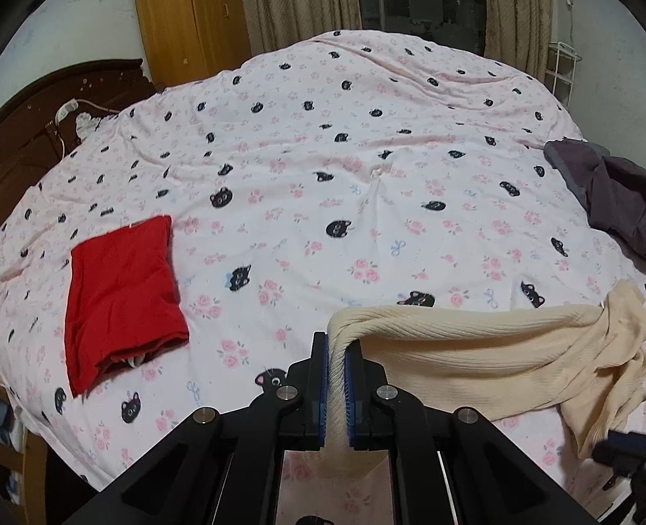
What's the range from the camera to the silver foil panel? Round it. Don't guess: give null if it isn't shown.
null
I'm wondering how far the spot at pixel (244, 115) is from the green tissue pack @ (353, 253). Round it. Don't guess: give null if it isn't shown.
null
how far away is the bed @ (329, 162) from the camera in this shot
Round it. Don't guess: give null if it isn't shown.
around 39 cm
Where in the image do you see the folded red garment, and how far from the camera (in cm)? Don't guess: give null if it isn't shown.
(122, 296), 22 cm
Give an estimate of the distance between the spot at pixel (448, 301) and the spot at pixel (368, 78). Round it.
around 66 cm
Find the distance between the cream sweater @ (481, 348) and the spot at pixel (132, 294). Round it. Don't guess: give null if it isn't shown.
around 30 cm
